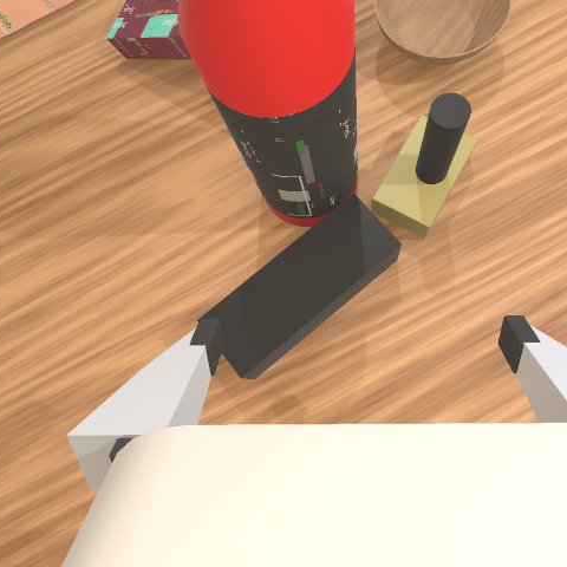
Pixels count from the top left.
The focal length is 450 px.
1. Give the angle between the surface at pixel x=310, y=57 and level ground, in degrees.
66
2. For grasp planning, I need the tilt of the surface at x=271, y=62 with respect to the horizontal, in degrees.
65
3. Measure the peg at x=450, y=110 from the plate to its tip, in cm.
5.9
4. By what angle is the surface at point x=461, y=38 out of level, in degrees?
0
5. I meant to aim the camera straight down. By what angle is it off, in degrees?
16
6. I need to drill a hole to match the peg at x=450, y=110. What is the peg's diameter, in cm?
1.9
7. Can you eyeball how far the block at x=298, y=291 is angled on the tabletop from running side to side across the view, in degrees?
38
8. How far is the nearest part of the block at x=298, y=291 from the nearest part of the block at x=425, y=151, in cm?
0.9
